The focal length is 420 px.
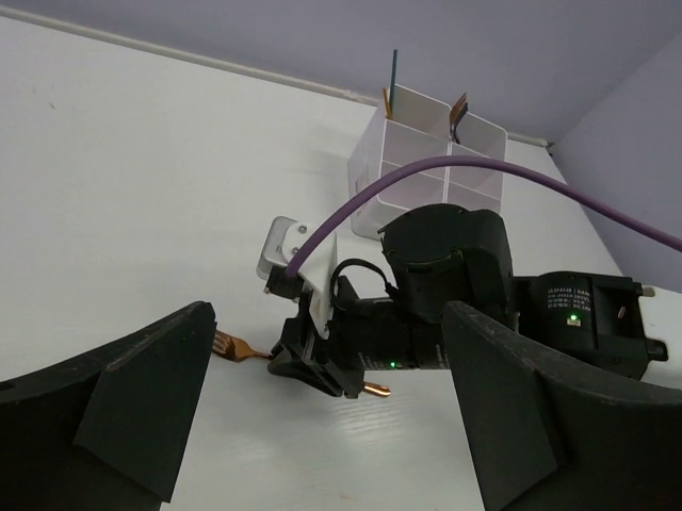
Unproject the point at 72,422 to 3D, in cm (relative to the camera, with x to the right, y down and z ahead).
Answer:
(-4.9, 2.9, 7.4)

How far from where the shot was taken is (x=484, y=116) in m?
0.867

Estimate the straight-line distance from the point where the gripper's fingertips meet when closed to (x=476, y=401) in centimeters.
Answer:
6.0

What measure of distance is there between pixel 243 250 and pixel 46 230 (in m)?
0.183

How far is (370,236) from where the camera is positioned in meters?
0.550

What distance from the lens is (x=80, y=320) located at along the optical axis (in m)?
0.355

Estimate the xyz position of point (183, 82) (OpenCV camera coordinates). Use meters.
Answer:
(-0.217, -0.243, 0.561)

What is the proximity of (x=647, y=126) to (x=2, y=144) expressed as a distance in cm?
102.9

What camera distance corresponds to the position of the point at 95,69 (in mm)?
509

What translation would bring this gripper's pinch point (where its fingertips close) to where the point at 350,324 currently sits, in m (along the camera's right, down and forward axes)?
(0.010, 0.030, 0.157)

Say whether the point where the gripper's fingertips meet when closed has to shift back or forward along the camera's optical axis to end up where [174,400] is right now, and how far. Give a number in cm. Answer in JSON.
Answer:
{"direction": "back", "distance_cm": 3.3}

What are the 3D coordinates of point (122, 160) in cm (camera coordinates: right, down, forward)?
(-24.5, -11.2, 45.7)

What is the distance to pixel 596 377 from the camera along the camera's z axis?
0.077 metres

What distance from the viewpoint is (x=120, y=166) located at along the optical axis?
1.483 ft

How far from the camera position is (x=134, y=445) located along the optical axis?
9.5 cm

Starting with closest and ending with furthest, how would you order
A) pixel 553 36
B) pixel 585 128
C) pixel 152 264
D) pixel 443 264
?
1. pixel 443 264
2. pixel 152 264
3. pixel 553 36
4. pixel 585 128

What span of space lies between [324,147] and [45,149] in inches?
13.43

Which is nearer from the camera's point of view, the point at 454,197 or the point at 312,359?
the point at 312,359

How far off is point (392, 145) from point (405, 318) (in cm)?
29.8

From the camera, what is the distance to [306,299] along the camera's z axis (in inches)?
11.59

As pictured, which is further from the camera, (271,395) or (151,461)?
(271,395)

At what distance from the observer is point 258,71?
65.5cm

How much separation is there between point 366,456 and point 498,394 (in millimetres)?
336

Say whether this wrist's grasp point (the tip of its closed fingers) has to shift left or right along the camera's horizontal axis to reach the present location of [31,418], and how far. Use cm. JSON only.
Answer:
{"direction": "left", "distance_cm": 4.3}

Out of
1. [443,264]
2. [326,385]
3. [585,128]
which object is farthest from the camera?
[585,128]

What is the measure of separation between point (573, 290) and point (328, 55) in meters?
0.568

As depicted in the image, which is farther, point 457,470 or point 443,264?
point 457,470
